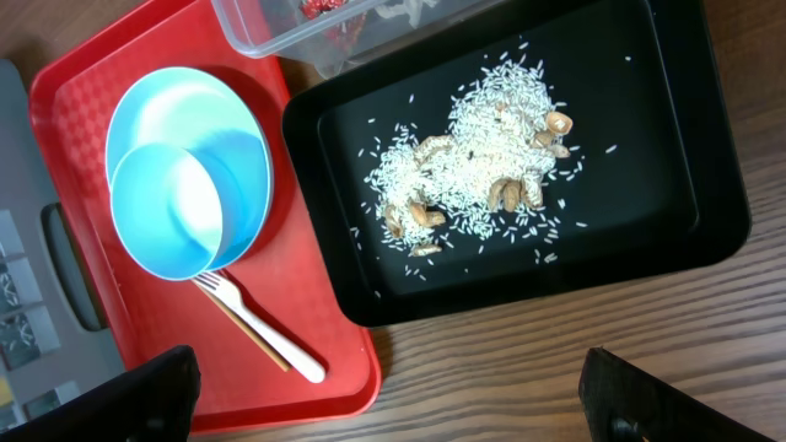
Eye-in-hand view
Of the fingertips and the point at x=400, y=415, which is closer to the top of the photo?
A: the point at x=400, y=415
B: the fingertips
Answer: B: the fingertips
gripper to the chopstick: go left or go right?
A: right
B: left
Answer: B: left
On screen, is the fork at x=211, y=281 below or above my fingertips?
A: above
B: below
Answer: A: above
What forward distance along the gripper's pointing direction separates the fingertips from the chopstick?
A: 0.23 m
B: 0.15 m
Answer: A: 0.23 m
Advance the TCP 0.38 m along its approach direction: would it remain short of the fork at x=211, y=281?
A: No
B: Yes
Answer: A: No
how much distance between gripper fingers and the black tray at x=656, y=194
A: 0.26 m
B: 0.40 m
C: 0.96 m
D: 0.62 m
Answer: A: 0.26 m
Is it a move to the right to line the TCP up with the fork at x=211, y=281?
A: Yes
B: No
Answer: B: No
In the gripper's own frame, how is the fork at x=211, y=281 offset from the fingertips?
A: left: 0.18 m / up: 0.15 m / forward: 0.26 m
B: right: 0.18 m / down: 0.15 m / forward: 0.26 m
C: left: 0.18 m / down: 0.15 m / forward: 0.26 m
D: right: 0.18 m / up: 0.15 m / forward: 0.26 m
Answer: C: left: 0.18 m / down: 0.15 m / forward: 0.26 m
